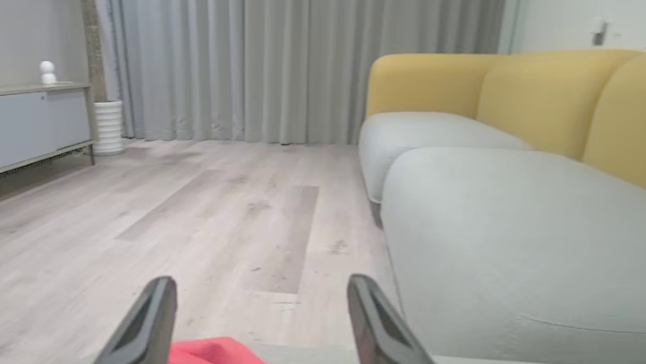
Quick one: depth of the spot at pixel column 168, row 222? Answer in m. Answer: Around 1.728 m.
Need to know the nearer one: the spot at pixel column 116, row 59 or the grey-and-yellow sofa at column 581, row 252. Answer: The grey-and-yellow sofa at column 581, row 252.
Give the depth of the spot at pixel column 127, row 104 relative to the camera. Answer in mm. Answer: Around 3679 mm.
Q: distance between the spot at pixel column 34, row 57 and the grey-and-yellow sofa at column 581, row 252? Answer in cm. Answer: Around 302.4 cm.
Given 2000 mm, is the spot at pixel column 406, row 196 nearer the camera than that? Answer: Yes.
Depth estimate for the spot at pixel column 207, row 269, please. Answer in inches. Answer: Around 52.5 in.
